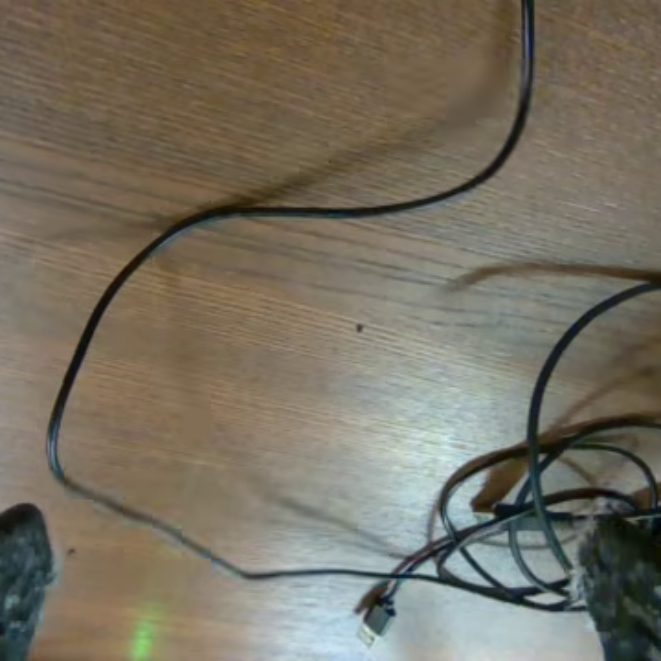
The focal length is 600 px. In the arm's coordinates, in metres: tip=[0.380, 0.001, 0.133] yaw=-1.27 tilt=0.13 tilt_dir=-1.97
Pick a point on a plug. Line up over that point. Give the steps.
Plug: pixel (379, 616)
Spot straight below the gripper: (290, 224)
Error right in the image ≈ 0.044 m
Error up in the image ≈ -0.239 m
Image right, in the arm's axes = (cos(yaw), sin(yaw)) = (cos(-1.27), sin(-1.27)) = (0.296, -0.955)
Image up, in the arm's axes = (-sin(yaw), cos(yaw)) = (0.955, 0.296)
Move = error right × image right + error up × image up = 0.044 × (0.296, -0.955) + (-0.239) × (0.955, 0.296) = (-0.215, -0.113) m
Goal = tip + move = (0.380, 0.001) + (-0.215, -0.113) = (0.165, -0.112) m
Length of the move = √((-0.215)² + (-0.113)²) = 0.243 m
Lined up already (within 0.02 m)? 0.243 ≥ 0.02, so no
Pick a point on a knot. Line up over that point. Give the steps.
Knot: pixel (623, 496)
Spot straight below the gripper: (290, 224)
Error right in the image ≈ 0.174 m
Error up in the image ≈ -0.160 m
Image right, in the arm's axes = (cos(yaw), sin(yaw)) = (cos(-1.27), sin(-1.27)) = (0.296, -0.955)
Image up, in the arm's axes = (-sin(yaw), cos(yaw)) = (0.955, 0.296)
Move = error right × image right + error up × image up = 0.174 × (0.296, -0.955) + (-0.160) × (0.955, 0.296) = (-0.101, -0.214) m
Goal = tip + move = (0.380, 0.001) + (-0.101, -0.214) = (0.279, -0.213) m
Length of the move = √((-0.101)² + (-0.214)²) = 0.237 m
Lined up already (within 0.02 m)? 0.237 ≥ 0.02, so no
